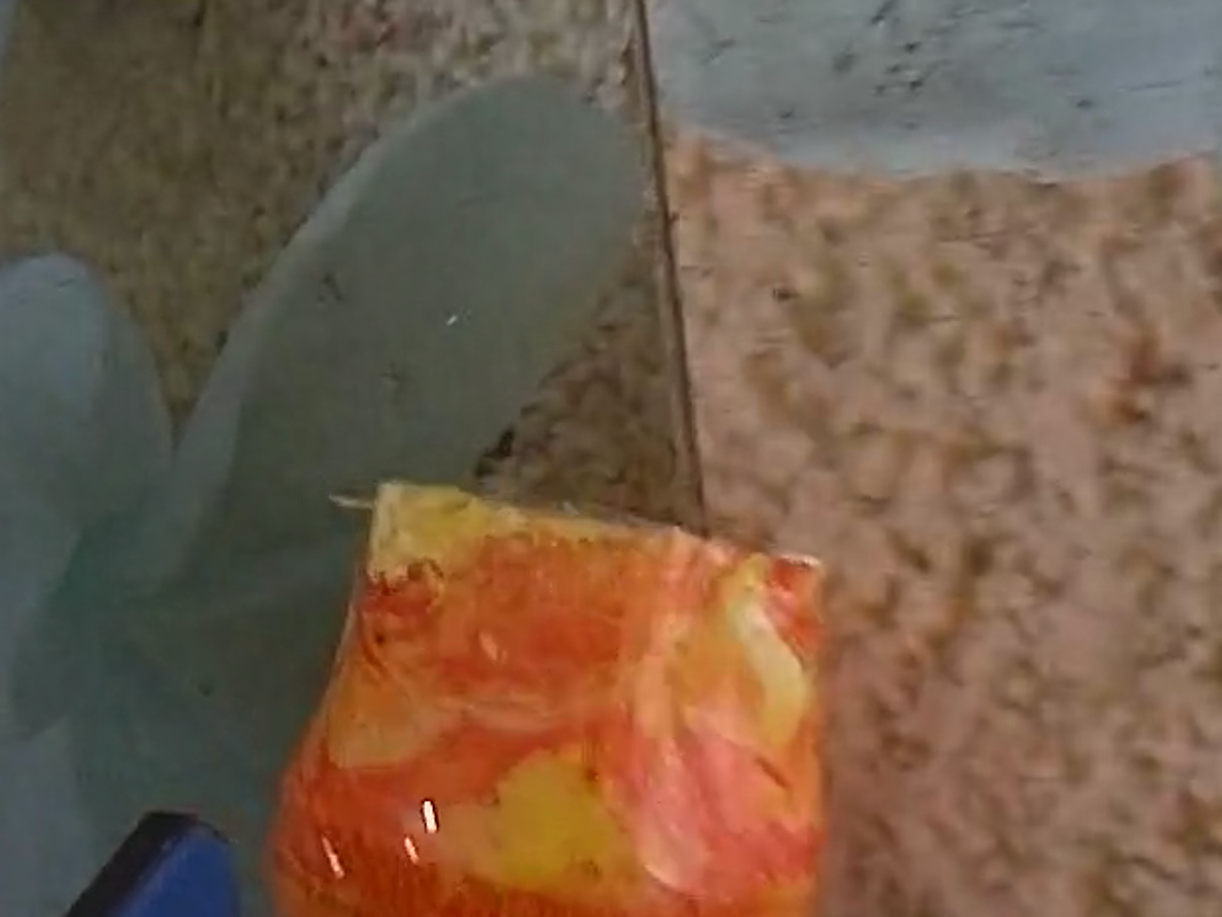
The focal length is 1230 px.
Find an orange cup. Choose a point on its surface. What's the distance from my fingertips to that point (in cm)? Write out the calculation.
Where the fingertips would meet: pixel (766, 805), depth ~ 12.9 cm
Orange cup: pixel (549, 808), depth ~ 11.7 cm
Ahead = object depth - fingertip depth = 11.7 - 12.9 = -1.2 cm
Right of the fingertips ~ -2.2 cm
Down from the fingertips ~ -0.3 cm
Distance = sqrt(ahead**2 + right**2 + down**2) = sqrt((-1.2)**2 + (-2.2)**2 + (-0.3)**2) = 2.5 cm
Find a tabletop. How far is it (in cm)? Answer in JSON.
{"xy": [1143, 409], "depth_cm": 16.7}
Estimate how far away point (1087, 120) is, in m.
0.165
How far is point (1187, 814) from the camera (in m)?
0.169
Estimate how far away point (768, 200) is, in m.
0.172
